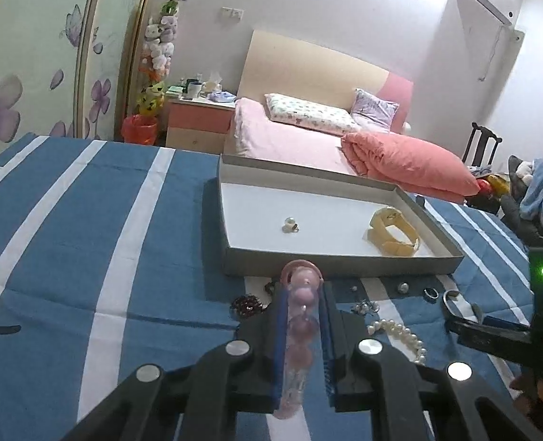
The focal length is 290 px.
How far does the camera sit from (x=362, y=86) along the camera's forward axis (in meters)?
2.160

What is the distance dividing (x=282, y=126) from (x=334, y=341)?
180.3 centimetres

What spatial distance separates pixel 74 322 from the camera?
0.603 feet

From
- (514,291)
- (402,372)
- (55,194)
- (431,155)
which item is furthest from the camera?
(431,155)

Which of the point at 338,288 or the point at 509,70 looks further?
the point at 509,70

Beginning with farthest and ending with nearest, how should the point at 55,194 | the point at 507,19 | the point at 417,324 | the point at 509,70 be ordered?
1. the point at 509,70
2. the point at 507,19
3. the point at 55,194
4. the point at 417,324

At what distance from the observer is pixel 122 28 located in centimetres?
142.3

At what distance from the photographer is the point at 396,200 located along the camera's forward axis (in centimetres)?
50.2

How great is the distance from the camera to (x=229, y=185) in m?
0.416

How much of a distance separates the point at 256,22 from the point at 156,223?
212.6 centimetres

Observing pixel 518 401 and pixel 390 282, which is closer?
pixel 518 401

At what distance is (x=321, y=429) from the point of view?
0.166 m

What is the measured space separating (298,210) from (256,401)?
35.1 centimetres

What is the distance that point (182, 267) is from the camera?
0.268 m

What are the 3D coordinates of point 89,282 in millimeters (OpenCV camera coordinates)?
(-164, 54, 220)

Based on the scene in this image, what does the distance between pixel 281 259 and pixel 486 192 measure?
245.9 cm

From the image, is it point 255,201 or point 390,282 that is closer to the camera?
point 390,282

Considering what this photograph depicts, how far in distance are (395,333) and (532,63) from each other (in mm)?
3367

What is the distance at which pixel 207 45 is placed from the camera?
1.882 meters

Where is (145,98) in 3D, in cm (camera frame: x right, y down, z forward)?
(-92.9, -86.5, 184.5)

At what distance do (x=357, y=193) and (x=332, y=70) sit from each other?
1971 mm

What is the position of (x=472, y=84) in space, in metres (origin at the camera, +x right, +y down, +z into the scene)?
(2.053, -1.444, 2.278)

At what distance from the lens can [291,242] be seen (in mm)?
342
